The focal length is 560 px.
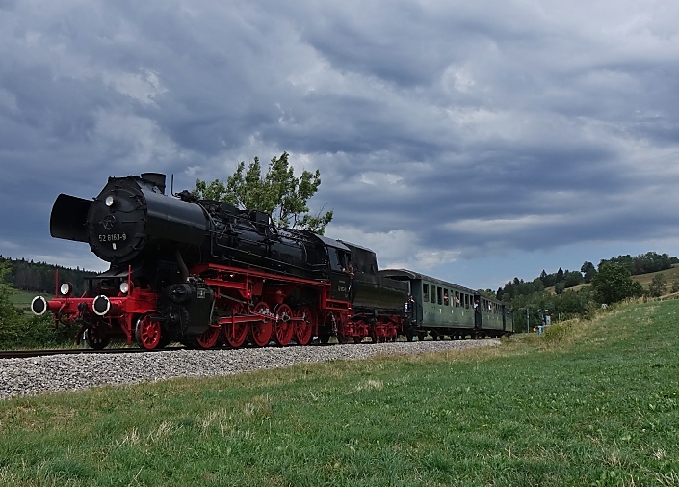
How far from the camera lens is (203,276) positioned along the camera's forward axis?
18.6m

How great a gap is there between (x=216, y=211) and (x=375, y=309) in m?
12.5

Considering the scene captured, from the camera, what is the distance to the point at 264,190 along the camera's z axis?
42.2 m

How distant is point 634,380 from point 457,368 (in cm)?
500

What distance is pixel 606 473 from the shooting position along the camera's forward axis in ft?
14.3

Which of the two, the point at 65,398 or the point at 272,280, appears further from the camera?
the point at 272,280

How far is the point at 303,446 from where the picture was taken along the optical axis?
19.5 feet

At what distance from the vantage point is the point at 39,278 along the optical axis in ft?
98.8

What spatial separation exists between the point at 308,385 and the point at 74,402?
4.29 m

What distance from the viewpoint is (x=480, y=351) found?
23227 millimetres

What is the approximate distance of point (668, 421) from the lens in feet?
20.2

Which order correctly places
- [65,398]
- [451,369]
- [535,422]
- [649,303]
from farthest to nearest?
[649,303] → [451,369] → [65,398] → [535,422]

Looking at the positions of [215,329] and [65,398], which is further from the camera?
[215,329]

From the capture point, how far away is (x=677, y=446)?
5.22 m

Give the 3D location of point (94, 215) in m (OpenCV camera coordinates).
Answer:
(-7.60, -0.83, 17.91)

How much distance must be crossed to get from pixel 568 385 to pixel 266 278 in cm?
1334

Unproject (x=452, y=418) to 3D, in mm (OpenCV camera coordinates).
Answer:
(1487, 2303, 7235)

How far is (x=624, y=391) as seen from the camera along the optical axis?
864cm

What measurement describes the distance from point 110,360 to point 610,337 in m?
18.6

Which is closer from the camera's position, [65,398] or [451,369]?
[65,398]

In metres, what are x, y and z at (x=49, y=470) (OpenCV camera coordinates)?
(-2.65, 2.08, 5.12)

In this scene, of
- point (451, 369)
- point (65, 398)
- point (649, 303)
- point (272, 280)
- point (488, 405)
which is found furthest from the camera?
point (649, 303)

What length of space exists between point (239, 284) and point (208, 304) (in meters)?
2.38
